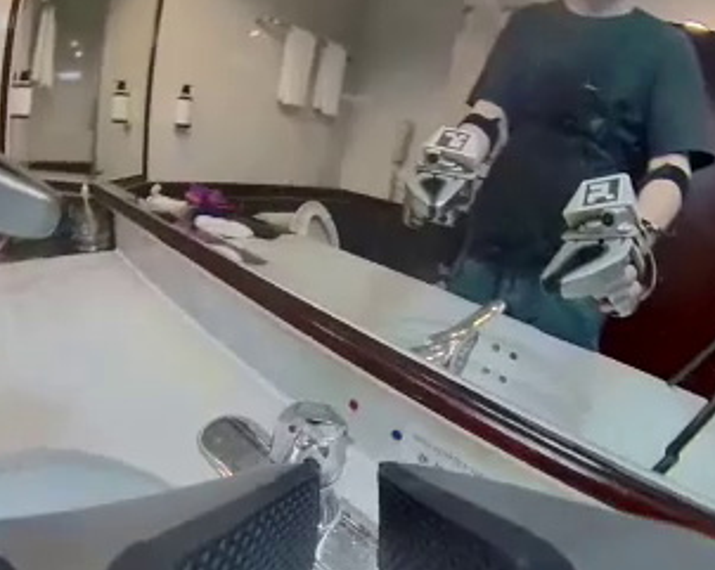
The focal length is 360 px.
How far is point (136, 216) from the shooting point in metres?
0.637

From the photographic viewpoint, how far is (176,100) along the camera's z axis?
3.986 feet

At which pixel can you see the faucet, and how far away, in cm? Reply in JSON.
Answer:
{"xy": [297, 438], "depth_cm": 22.8}

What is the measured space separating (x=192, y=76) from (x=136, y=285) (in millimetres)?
1056

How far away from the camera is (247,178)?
5.320 ft

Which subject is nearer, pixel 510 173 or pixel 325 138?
pixel 510 173

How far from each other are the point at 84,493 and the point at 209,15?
1.610m

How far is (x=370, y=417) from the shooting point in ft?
1.098

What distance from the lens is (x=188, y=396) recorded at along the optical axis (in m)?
0.380

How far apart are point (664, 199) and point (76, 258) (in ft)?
3.724

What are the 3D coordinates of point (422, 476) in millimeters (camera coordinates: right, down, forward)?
(19, 55, 95)

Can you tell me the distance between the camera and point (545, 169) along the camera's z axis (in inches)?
27.58

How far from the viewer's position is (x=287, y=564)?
8.9 centimetres

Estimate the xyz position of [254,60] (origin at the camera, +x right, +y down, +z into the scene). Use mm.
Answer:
(-453, -992, 1391)

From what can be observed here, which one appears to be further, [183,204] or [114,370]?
[183,204]

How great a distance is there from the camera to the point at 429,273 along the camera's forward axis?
84.94 inches

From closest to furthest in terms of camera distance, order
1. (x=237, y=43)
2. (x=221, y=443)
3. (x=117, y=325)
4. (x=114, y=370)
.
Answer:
1. (x=221, y=443)
2. (x=114, y=370)
3. (x=117, y=325)
4. (x=237, y=43)

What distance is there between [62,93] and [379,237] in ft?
5.395
